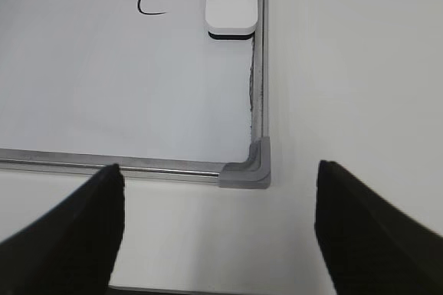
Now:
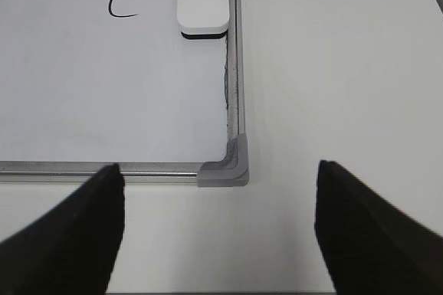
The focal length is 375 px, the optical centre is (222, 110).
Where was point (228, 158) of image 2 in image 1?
[251, 160]
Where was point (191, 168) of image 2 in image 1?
[214, 168]
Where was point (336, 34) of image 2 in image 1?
[365, 39]
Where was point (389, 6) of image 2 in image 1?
[421, 14]
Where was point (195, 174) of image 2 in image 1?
[217, 174]
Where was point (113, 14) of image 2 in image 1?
[142, 11]
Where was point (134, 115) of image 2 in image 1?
[159, 112]
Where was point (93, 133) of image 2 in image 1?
[118, 128]
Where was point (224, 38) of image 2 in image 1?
[250, 40]
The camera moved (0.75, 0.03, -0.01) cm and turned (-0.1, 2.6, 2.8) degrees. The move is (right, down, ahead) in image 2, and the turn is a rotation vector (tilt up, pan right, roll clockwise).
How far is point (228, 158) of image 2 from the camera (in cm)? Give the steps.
Same point in image 1: (251, 160)
Lens distortion: small
Corrected for the turn = (251, 160) rotated by (0.1, -2.6, -2.8) degrees = (236, 158)
Shift in x = 236 − 228 = 8 px, too small to triangulate
Depth by eye ≈ 34.7 cm
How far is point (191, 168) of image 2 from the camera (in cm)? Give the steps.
Same point in image 1: (214, 168)
Lens distortion: small
Corrected for the turn = (214, 168) rotated by (0.1, -2.6, -2.8) degrees = (200, 168)
Shift in x = 200 − 191 = 9 px, too small to triangulate
Depth by eye ≈ 34.2 cm
